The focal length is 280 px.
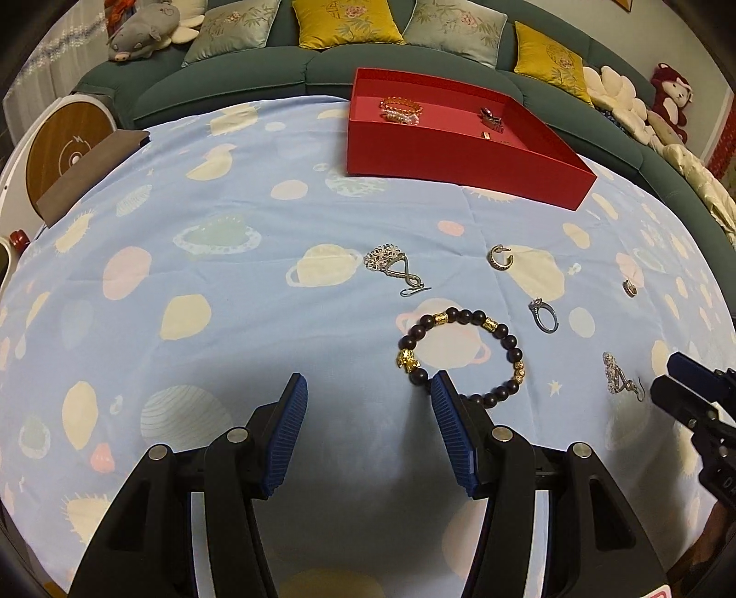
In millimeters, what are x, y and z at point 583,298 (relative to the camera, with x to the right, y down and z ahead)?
(158, -8, 168)

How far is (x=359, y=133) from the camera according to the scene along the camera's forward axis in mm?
179

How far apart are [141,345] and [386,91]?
1.365 feet

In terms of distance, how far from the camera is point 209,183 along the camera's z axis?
0.632 feet

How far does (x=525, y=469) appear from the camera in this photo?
59 mm

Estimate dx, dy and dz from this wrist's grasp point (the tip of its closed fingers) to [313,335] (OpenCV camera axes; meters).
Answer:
(-0.027, -0.022, 0.009)

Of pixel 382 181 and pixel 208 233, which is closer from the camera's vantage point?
pixel 208 233

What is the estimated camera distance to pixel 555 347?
0.15m

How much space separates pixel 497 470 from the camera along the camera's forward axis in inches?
2.56

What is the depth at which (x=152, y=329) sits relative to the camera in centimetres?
13.1

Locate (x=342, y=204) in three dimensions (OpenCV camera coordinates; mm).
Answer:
(-20, -75, 194)

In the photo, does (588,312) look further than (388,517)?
Yes

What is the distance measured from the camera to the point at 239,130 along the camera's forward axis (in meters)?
0.26

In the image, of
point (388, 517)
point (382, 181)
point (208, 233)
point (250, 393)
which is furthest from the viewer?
point (382, 181)

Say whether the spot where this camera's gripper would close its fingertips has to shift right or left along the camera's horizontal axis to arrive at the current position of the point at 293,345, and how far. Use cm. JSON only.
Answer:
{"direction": "left", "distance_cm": 3.7}

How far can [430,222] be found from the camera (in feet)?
0.62

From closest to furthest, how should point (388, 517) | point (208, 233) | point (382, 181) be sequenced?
1. point (388, 517)
2. point (208, 233)
3. point (382, 181)

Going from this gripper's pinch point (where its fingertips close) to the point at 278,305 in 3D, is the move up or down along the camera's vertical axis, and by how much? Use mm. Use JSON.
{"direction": "up", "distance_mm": 37}

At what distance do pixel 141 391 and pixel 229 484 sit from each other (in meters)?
0.10

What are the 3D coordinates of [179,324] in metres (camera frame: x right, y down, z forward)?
(-0.107, 0.009, 0.134)

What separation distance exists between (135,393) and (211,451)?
0.09m

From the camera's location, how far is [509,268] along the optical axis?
0.572 ft

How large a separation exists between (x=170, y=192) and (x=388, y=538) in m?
0.29

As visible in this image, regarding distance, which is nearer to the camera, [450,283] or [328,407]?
[328,407]

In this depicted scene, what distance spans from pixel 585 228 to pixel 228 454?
319 millimetres

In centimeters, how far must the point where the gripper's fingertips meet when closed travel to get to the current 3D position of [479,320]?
6.9

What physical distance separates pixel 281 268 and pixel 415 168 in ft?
0.44
